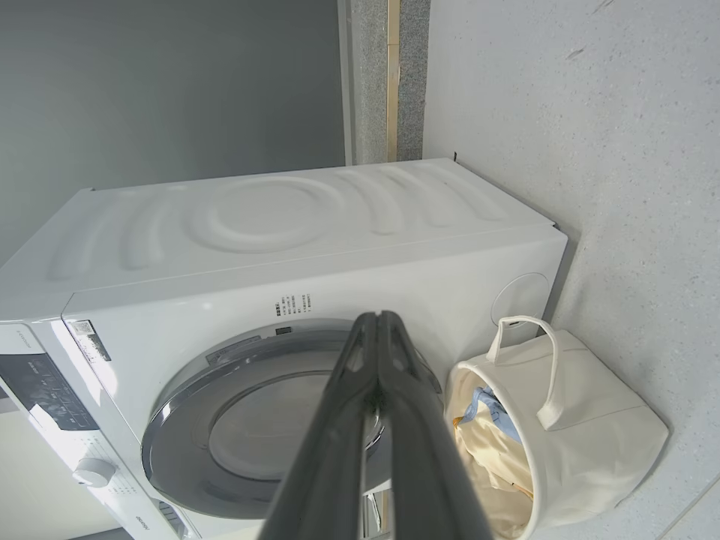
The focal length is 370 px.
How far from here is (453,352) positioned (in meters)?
0.63

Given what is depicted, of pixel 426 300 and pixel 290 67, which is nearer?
pixel 426 300

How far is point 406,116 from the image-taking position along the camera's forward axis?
102.9cm

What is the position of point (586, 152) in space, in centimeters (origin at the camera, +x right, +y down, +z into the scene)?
(33.2, -17.2, 51.5)

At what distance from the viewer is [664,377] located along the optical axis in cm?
43.6

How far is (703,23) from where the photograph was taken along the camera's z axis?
0.34 metres

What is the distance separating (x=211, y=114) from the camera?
1106 mm

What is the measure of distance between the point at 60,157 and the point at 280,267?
953mm

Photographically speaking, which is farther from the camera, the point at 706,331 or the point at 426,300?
the point at 426,300

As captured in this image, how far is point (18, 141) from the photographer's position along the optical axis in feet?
3.24

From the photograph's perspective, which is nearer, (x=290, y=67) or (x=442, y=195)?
(x=442, y=195)

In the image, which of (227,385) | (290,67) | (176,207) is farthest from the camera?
(290,67)

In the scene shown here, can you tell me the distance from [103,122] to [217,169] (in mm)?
312

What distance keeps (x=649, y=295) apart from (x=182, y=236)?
643 millimetres

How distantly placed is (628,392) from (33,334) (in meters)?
0.76

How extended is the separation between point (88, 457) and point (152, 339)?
0.26 m

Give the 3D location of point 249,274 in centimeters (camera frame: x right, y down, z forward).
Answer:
(-14.2, 0.7, 48.3)

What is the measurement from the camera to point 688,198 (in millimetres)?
380

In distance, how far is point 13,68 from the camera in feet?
3.00

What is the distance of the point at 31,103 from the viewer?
37.72 inches

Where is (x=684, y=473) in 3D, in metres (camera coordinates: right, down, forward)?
(0.402, 0.253, 0.418)

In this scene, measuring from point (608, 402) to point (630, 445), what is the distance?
2.16 inches

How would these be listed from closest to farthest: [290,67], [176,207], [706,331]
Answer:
1. [706,331]
2. [176,207]
3. [290,67]
